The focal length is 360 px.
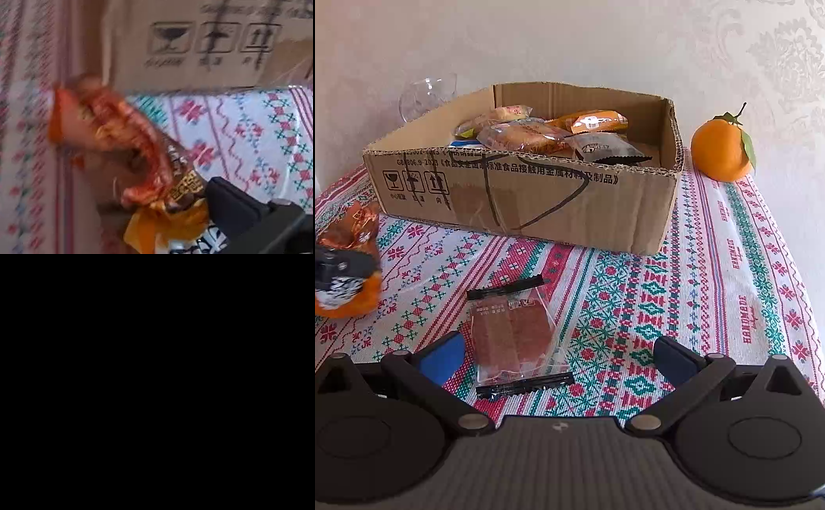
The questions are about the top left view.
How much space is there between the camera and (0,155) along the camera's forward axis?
161 millimetres

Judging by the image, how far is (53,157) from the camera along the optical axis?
166 millimetres

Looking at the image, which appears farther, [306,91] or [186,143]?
[306,91]

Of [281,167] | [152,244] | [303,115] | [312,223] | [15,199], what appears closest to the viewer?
[312,223]

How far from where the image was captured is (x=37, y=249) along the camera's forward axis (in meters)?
0.137

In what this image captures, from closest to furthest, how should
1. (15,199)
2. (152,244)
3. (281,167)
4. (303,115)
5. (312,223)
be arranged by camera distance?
(312,223), (152,244), (15,199), (281,167), (303,115)

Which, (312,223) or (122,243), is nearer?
(312,223)

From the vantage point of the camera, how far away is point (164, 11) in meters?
0.150

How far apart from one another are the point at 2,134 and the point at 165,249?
3.92 inches

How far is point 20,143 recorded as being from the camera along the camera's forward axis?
0.546ft

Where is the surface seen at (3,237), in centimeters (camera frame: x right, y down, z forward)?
(-6.3, 4.9, 13.7)

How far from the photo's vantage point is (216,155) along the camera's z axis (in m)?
0.183

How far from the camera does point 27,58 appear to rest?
0.667ft

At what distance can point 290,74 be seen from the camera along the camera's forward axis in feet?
0.667

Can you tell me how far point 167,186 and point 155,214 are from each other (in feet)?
0.038

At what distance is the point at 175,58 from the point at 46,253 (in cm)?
11.0

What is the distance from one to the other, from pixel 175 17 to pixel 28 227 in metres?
0.113

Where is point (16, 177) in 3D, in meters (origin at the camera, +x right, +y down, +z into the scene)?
(-0.064, 0.025, 0.155)

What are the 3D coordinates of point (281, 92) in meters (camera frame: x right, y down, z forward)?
(0.081, -0.021, 0.219)

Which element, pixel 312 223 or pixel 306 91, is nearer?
pixel 312 223

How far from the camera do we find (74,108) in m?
0.154

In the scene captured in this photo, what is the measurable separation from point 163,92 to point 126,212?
0.236 feet
